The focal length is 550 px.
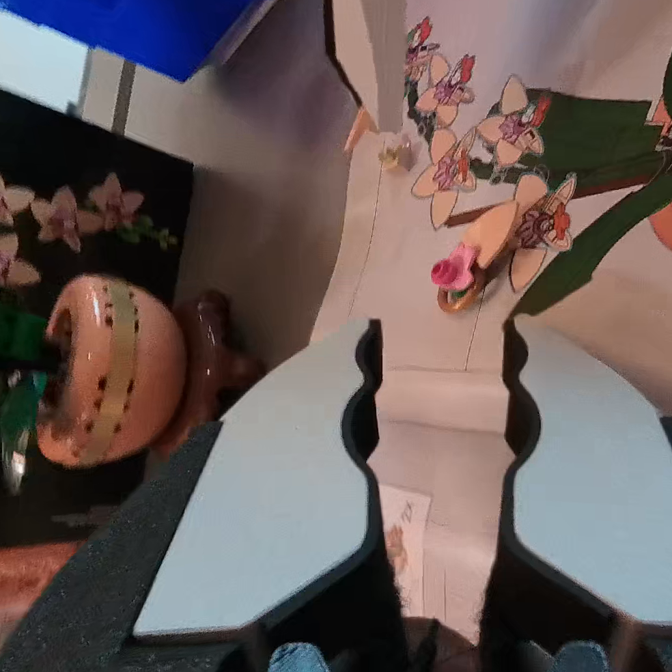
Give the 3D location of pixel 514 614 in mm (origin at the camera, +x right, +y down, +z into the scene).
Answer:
(25, 38, 71)

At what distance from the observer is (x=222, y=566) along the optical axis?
0.239ft

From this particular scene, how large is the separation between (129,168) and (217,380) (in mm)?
171

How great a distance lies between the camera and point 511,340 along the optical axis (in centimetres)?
11.6

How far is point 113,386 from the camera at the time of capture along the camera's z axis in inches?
9.16

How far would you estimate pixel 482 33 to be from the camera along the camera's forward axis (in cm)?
18.4

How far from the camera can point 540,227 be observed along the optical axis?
0.15 metres

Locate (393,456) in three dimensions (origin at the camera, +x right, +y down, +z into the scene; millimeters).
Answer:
(21, 40, 181)

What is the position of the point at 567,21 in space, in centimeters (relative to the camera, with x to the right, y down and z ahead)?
(6.9, -9.3, 15.6)

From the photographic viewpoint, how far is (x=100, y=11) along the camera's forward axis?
336mm

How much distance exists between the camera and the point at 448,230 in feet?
0.59

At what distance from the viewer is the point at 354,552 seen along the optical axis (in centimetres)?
7.1

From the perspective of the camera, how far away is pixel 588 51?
147 millimetres
